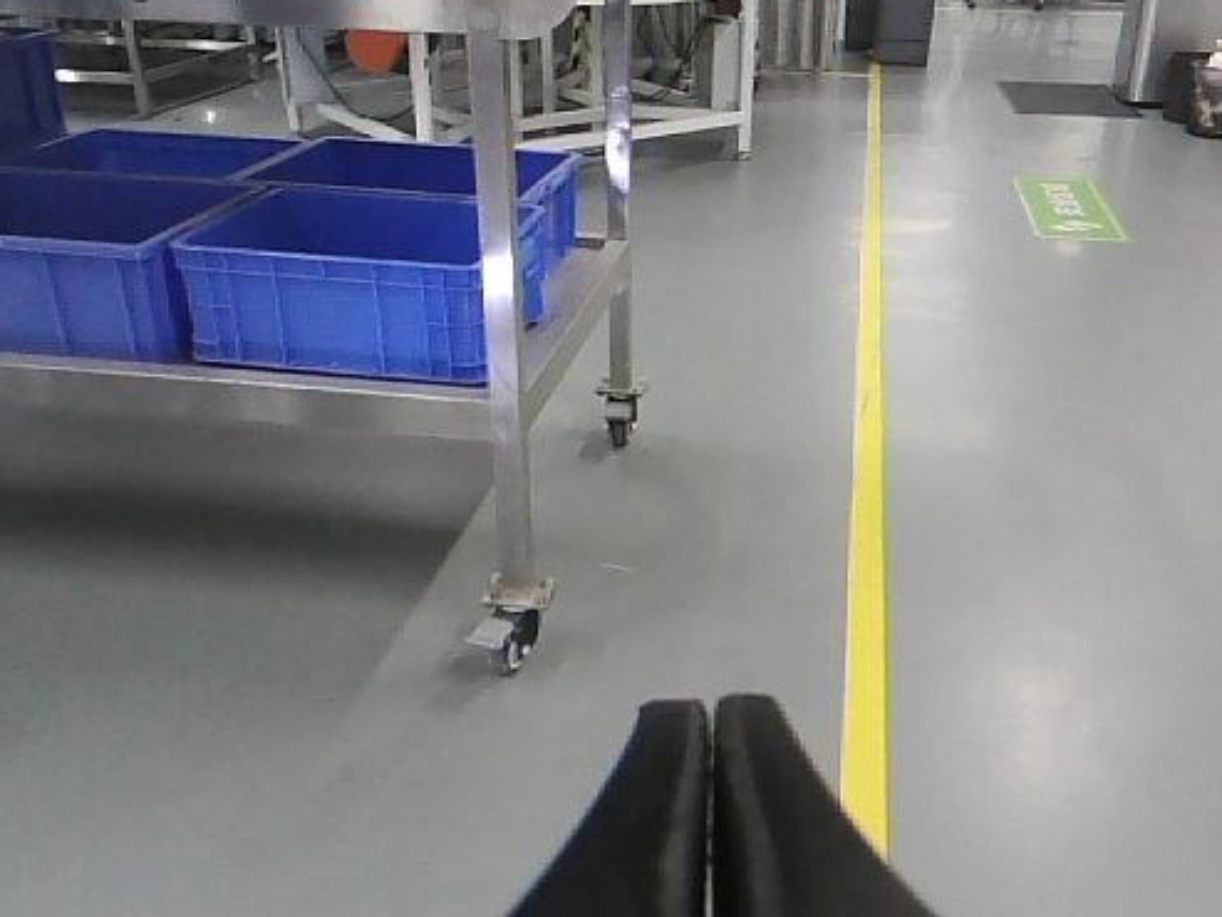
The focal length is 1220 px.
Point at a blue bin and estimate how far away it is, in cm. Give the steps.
Pixel: (350, 283)
Edge pixels: (182, 270), (481, 293)
Apparent size = √((481 - 182)² + (293 - 270)²) = 300 px
Actual size ≈ 36.3 cm
Distance = focal length × actual size / apparent size = 1220 × 36.3 / 300 = 147.6 cm
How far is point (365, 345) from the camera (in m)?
1.47
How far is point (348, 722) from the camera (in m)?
1.48
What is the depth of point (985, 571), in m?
2.01
